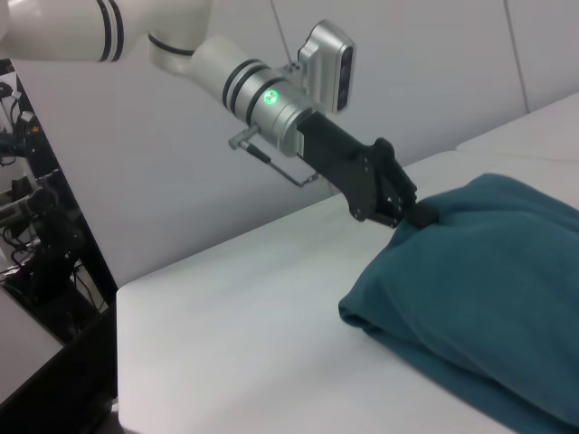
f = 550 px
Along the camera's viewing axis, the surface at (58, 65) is 0.799 m out.
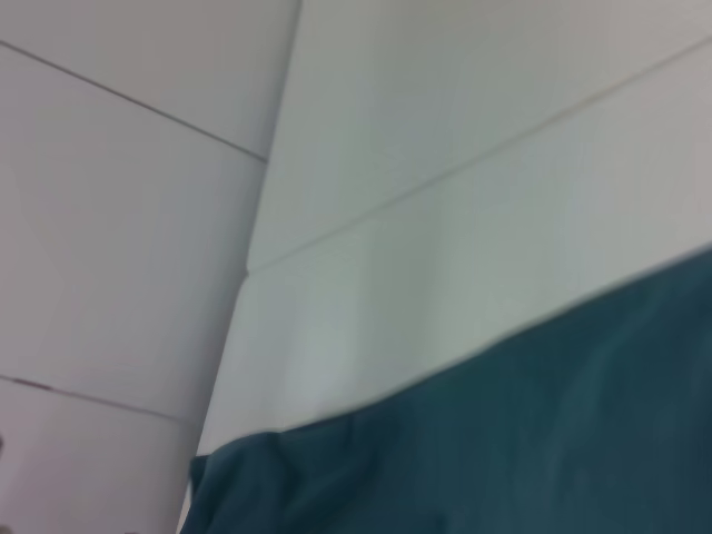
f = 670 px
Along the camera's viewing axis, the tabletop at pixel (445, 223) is 0.543 m out.
